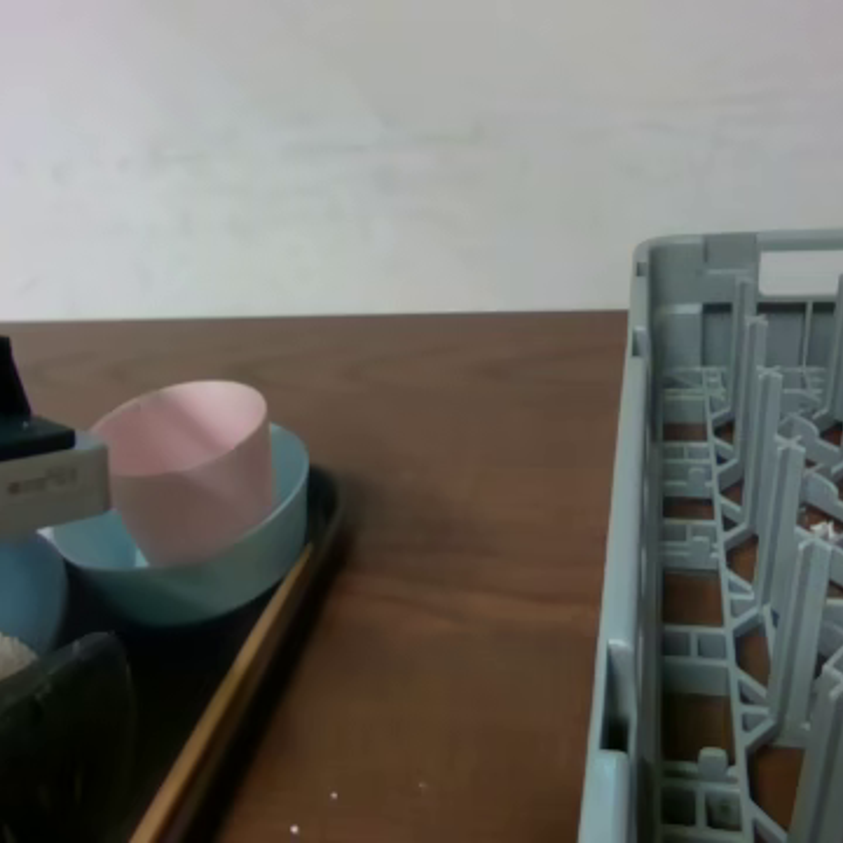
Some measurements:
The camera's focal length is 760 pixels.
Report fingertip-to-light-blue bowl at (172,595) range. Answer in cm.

26.6

